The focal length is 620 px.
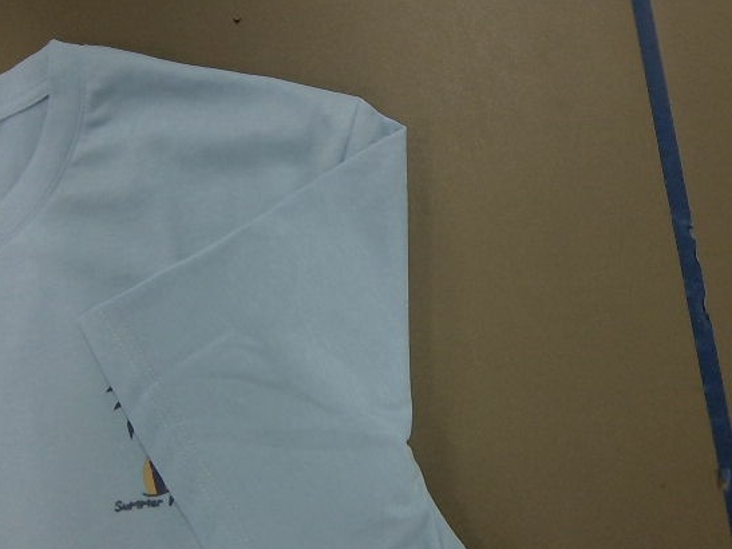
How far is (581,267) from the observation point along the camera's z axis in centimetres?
31.4

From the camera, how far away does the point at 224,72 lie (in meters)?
0.332

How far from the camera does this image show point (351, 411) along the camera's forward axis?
0.308 meters

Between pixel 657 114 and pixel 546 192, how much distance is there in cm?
7.3

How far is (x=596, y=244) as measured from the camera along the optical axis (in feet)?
1.033

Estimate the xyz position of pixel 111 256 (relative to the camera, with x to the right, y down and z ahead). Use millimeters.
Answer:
(-131, -9, 324)

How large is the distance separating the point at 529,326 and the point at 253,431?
148 mm

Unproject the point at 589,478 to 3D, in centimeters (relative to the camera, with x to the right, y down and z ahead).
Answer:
(11.0, 10.1, 30.2)

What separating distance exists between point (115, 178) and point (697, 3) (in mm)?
324

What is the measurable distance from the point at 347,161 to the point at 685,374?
0.667 ft

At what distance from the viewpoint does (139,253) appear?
1.061 ft

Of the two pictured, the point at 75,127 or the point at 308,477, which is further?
the point at 75,127

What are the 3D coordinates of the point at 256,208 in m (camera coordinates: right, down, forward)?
(-0.057, -0.034, 0.324)

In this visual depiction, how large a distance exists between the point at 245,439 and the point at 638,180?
24.1cm

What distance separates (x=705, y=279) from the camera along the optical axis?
310 millimetres

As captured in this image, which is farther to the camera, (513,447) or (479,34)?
(479,34)

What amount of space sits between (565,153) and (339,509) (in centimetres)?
21.5

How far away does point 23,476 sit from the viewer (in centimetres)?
31.2

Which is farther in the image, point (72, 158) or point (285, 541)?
point (72, 158)

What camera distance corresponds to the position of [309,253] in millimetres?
320

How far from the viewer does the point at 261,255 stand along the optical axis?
0.321 m
